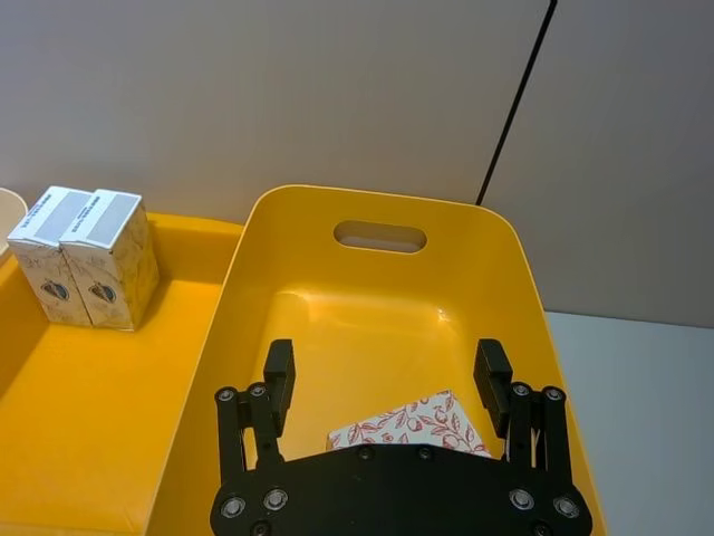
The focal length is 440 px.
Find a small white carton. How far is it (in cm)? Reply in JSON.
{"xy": [34, 240], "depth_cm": 29.5}
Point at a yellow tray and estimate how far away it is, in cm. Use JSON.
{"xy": [385, 326], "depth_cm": 40.7}
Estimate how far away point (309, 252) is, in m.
0.391
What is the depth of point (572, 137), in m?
0.309
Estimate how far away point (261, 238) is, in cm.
34.6
